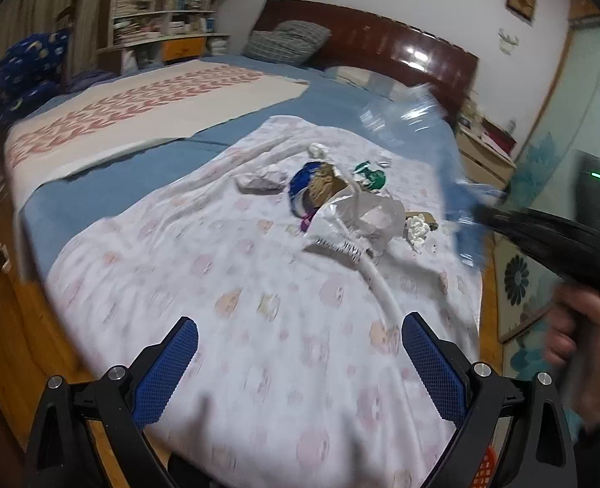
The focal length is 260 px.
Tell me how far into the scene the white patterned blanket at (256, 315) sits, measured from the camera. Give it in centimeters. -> 21.6 centimetres
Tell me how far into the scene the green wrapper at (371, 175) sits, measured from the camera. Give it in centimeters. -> 39.8 centimetres
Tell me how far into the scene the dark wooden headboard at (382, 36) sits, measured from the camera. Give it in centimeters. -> 135.3 centimetres
